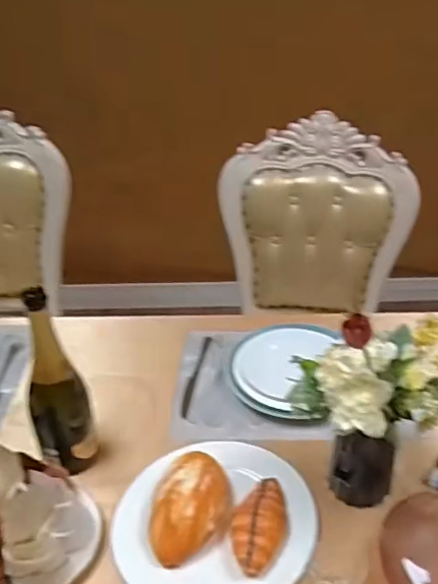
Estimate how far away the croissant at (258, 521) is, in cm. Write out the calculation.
Edge pixels: (259, 481), (259, 576)
Real size ≈ 13.4 cm
Size in the image = 576 - 481 = 95 px
Focal length ≈ 590 px
Distance = focal length × real size / size in the image = 590 × 13.4 / 95 = 83.2 cm
